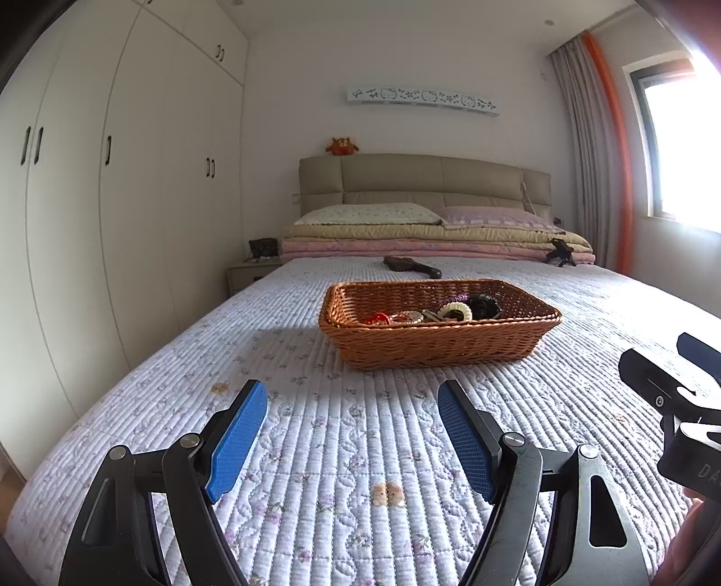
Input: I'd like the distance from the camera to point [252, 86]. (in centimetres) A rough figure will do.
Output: 158
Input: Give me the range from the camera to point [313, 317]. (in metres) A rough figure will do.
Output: 0.46
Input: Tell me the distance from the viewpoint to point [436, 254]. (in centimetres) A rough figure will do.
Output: 120
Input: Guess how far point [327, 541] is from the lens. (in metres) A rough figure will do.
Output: 0.12
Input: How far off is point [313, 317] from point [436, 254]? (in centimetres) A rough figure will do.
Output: 89
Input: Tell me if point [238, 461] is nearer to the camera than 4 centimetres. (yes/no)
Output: no
